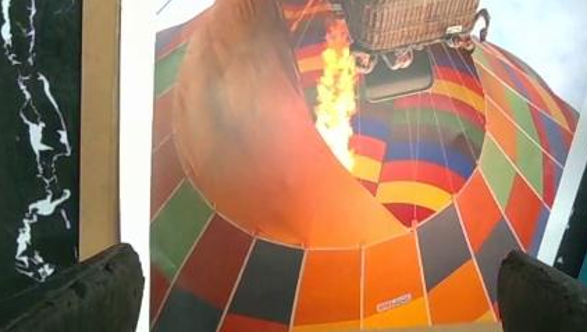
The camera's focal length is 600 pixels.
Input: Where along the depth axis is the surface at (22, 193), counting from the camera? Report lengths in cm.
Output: 32.1
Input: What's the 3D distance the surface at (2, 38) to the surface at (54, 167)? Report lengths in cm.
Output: 6.9
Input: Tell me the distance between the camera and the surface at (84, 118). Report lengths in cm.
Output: 30.9
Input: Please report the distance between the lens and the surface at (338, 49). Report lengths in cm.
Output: 32.6
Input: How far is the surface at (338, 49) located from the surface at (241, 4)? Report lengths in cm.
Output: 5.7
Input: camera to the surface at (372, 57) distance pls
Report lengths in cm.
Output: 33.2
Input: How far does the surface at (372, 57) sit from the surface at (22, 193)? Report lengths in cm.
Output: 19.9
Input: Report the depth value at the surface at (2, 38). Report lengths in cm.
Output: 28.9
